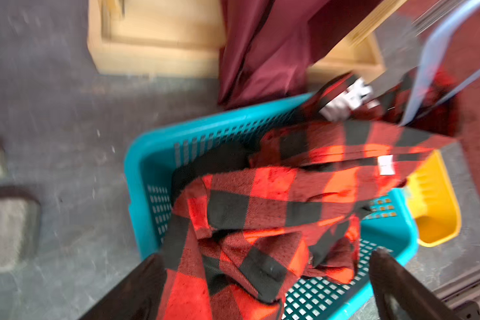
The gripper tips — how far from the grey block near (x=13, y=228)?
=> About 292 millimetres.
